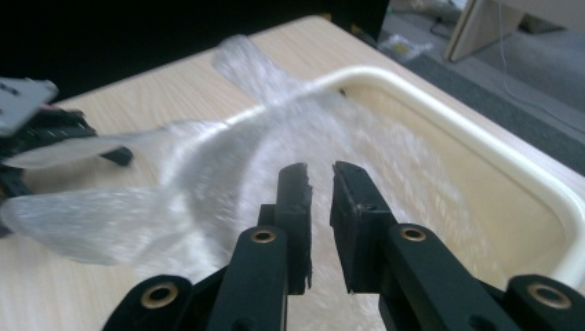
<question>Estimate the camera's range to the point at (541, 233). Answer in a sentence.</question>
<answer>That's 146 mm.</answer>
<question>What depth does the camera see the point at (500, 39) at? Tell me briefly.</question>
<answer>Around 1639 mm.</answer>
<question>How far from the camera would you say the point at (559, 192) is? Answer in a sentence.</question>
<answer>The depth is 138 mm.</answer>
<question>If you stretched a string from the point at (66, 166) straight to the point at (246, 294), how long would it be? Tell me briefly.</question>
<answer>379 mm or so.</answer>
